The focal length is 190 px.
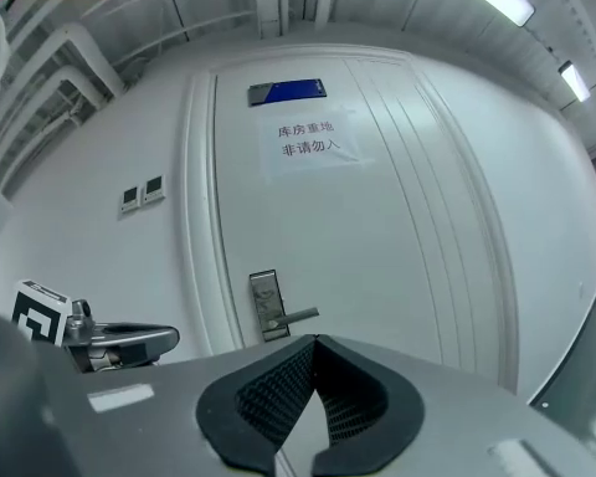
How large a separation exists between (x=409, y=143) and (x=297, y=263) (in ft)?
1.789

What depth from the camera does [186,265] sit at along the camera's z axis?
0.467 meters

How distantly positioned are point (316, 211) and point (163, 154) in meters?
0.562

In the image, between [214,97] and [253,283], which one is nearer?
[253,283]

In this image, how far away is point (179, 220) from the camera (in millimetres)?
514

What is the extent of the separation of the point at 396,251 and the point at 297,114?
21.03 inches

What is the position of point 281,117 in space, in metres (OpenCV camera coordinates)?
(-0.062, -0.398, 0.568)

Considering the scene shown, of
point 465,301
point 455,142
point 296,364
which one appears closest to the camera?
point 296,364

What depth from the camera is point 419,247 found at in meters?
0.473

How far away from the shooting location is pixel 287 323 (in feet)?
1.406

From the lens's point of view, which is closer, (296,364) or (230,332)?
(296,364)

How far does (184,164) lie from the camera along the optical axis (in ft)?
1.723

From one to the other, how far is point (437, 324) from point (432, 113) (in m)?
0.786

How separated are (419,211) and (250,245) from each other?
0.496 metres

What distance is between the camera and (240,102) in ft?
1.930

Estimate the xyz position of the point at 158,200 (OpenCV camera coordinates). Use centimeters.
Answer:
(-44.4, -12.3, 53.2)

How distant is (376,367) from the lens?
0.064m

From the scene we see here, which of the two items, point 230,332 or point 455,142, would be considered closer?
point 230,332

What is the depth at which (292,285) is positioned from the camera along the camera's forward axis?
469 mm

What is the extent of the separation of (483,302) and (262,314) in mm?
700

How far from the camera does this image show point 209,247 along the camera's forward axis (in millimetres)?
491

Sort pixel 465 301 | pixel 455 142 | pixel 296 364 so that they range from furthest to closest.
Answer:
pixel 455 142, pixel 465 301, pixel 296 364

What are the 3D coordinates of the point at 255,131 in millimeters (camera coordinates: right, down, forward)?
(-141, -342, 560)
